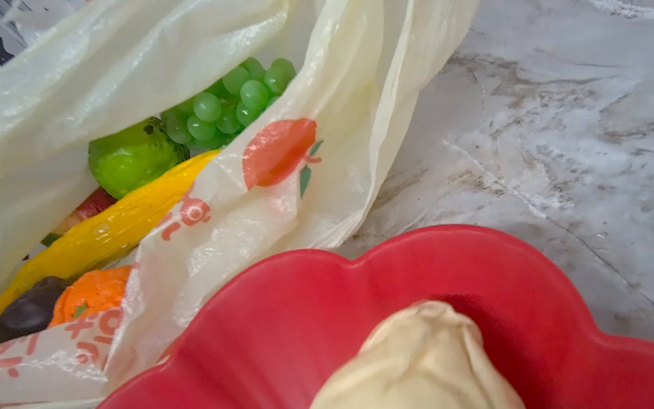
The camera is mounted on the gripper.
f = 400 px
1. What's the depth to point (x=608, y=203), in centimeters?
16.2 centimeters from the camera.
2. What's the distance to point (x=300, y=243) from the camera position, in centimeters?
Approximately 21.2 centimeters.
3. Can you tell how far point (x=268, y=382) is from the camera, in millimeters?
175 millimeters from the camera.
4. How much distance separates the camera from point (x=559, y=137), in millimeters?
I'd estimate 199 millimeters.
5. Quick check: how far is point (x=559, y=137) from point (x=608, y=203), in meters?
0.050 meters
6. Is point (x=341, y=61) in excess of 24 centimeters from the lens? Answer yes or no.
no
